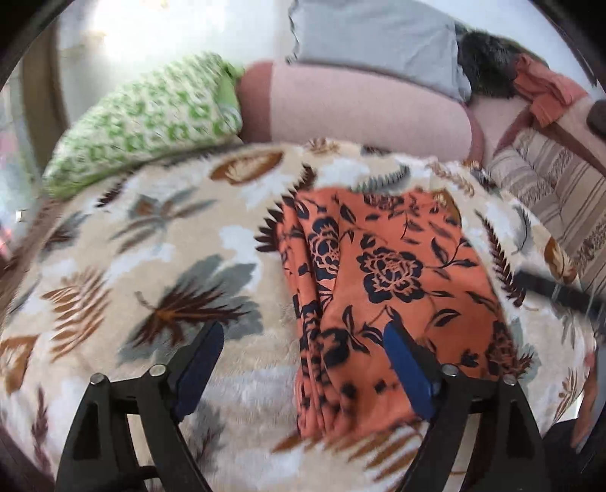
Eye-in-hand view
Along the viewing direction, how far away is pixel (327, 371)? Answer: About 15.8 centimetres.
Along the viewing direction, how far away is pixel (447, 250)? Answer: About 25.3 centimetres.
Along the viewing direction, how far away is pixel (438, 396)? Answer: About 6.0 centimetres.
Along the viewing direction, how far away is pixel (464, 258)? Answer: About 24.4 centimetres.
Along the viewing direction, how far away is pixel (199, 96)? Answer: About 34.8 centimetres.
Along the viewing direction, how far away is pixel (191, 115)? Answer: About 35.3 centimetres.
